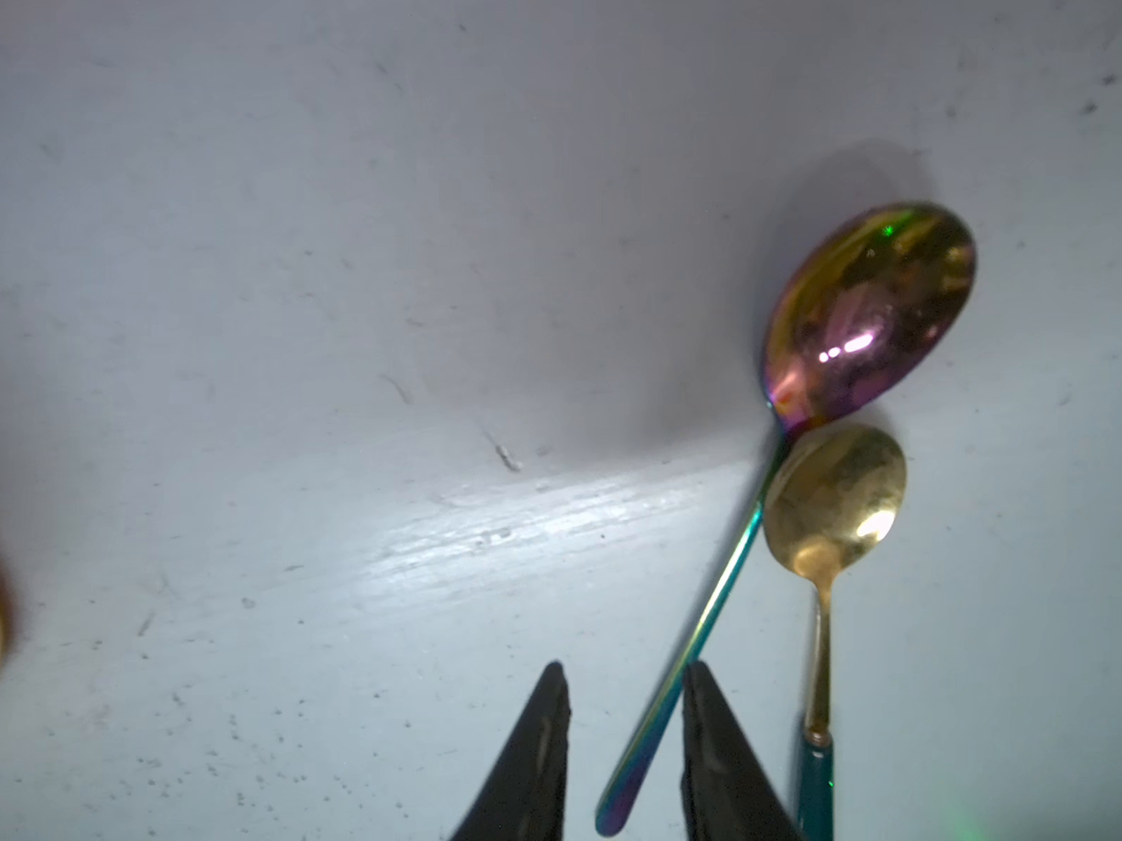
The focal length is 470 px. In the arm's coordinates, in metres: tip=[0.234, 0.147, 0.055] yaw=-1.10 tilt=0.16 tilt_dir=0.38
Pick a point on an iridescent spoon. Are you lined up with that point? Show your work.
Iridescent spoon: pixel (865, 313)
Where the gripper would land: (615, 558)
Error right in the image ≈ 0.053 m
Error up in the image ≈ 0.067 m
Image right, in the arm's axes = (cos(yaw), sin(yaw)) = (cos(-1.10), sin(-1.10)) = (0.454, -0.891)
Image up, in the arm's axes = (-sin(yaw), cos(yaw)) = (0.891, 0.454)
Move = error right × image right + error up × image up = 0.053 × (0.454, -0.891) + 0.067 × (0.891, 0.454) = (0.084, -0.017) m
Goal = tip + move = (0.234, 0.147) + (0.084, -0.017) = (0.318, 0.130) m
Distance to move = √(0.084² + (-0.017)²) = 0.086 m
Lined up (within 0.02 m)? 0.086 ≥ 0.02, so no
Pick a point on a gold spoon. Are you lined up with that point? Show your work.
Gold spoon: pixel (837, 495)
Where the gripper would land: (615, 558)
Error right in the image ≈ 0.056 m
Error up in the image ≈ 0.024 m
Image right, in the arm's axes = (cos(yaw), sin(yaw)) = (cos(-1.10), sin(-1.10)) = (0.454, -0.891)
Image up, in the arm's axes = (-sin(yaw), cos(yaw)) = (0.891, 0.454)
Move = error right × image right + error up × image up = 0.056 × (0.454, -0.891) + 0.024 × (0.891, 0.454) = (0.047, -0.039) m
Goal = tip + move = (0.234, 0.147) + (0.047, -0.039) = (0.281, 0.108) m
Distance to move = √(0.047² + (-0.039)²) = 0.061 m
Lined up (within 0.02 m)? 0.061 ≥ 0.02, so no
